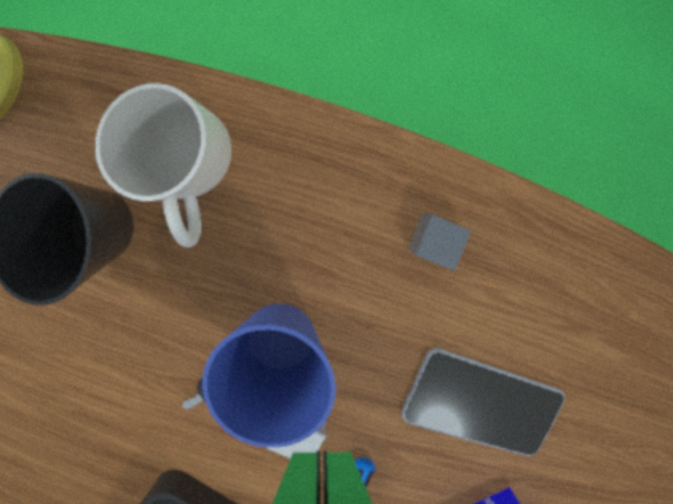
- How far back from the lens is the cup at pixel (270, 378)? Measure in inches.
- roughly 15.2 in
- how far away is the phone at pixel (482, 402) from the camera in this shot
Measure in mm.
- roughly 413 mm
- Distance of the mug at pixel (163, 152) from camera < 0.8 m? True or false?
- true
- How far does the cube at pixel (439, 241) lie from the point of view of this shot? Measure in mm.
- roughly 367 mm
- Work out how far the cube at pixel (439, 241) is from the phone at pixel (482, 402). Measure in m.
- roughly 0.160 m
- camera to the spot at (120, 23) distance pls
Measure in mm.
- roughly 935 mm
